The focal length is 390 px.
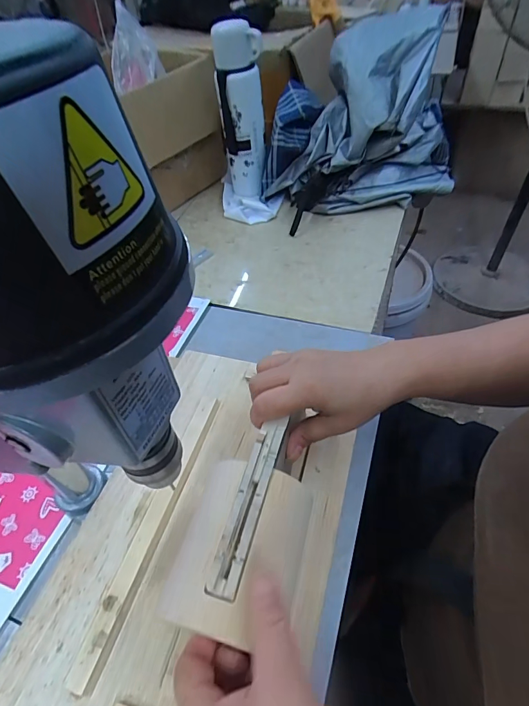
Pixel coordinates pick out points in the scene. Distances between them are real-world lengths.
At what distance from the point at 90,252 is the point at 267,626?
199 millimetres

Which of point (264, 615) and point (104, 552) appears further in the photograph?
point (104, 552)

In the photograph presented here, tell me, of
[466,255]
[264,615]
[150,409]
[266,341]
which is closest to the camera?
[150,409]

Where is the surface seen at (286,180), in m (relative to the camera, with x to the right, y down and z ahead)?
(0.039, -0.304, 0.688)

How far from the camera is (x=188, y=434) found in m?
0.38

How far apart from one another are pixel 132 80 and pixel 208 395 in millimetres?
543

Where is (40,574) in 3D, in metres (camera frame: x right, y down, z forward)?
(-0.199, 0.197, 0.346)

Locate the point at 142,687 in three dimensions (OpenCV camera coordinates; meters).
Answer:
(-0.082, 0.223, 0.260)

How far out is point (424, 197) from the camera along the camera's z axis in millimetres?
723

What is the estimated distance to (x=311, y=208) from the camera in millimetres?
672

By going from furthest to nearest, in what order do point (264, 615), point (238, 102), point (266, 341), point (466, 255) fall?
point (466, 255) > point (238, 102) > point (266, 341) > point (264, 615)

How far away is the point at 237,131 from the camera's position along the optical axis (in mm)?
656

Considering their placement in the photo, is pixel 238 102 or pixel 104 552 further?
pixel 238 102

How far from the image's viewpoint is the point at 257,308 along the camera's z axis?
541 millimetres

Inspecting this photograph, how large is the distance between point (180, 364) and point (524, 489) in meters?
0.34

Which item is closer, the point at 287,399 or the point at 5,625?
the point at 287,399

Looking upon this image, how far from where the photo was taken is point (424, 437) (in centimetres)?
46.7

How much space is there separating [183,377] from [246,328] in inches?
5.07

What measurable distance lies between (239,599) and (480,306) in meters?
1.54

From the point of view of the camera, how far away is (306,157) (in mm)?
669

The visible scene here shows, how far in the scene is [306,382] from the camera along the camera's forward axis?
0.29 metres

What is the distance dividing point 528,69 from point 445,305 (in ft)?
3.67

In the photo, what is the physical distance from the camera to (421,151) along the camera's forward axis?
2.238ft
